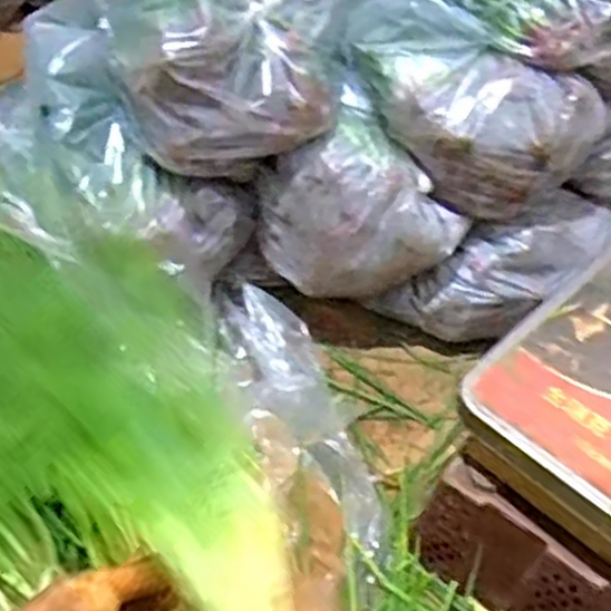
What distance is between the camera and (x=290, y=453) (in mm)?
819

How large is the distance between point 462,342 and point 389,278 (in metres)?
0.130

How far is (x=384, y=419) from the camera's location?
1014 mm

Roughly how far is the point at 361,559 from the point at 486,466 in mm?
173

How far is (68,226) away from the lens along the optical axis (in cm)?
94.4

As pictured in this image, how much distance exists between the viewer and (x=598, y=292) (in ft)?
2.742

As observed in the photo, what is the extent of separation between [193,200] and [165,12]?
0.221m

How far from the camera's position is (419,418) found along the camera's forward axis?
3.348ft

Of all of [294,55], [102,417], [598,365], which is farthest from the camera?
[294,55]

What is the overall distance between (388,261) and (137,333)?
29.6 centimetres

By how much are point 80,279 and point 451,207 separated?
1.397 ft

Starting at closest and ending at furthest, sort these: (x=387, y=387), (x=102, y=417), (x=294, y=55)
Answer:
(x=102, y=417) → (x=294, y=55) → (x=387, y=387)

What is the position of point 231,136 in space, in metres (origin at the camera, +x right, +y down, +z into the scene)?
(-0.080, -0.181, 0.914)

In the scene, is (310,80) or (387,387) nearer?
(310,80)

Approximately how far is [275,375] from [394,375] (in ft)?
0.480

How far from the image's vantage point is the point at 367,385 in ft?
3.400

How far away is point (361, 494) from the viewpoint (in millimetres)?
929

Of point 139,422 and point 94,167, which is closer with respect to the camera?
point 139,422

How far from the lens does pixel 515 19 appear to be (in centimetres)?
90.4

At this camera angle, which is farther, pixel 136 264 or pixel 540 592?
pixel 136 264

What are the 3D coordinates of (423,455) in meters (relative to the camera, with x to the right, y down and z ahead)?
(0.133, 0.169, 0.984)

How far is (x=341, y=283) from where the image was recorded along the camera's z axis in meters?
1.009

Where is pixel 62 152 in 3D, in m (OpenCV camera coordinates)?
(-0.279, -0.177, 0.983)
